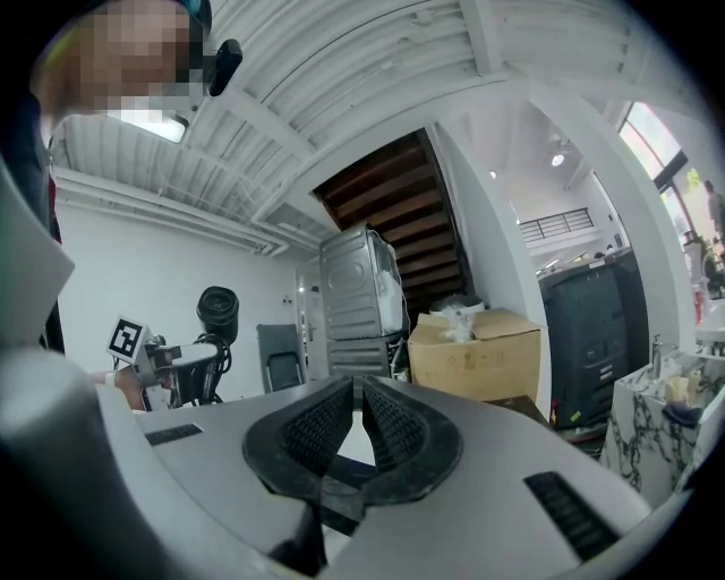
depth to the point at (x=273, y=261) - 260.8 cm.
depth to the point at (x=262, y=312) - 224.1 cm.
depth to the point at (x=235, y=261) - 207.2 cm.
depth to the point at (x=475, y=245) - 153.6 cm.
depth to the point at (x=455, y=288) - 236.5 cm.
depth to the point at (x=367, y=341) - 111.7 cm.
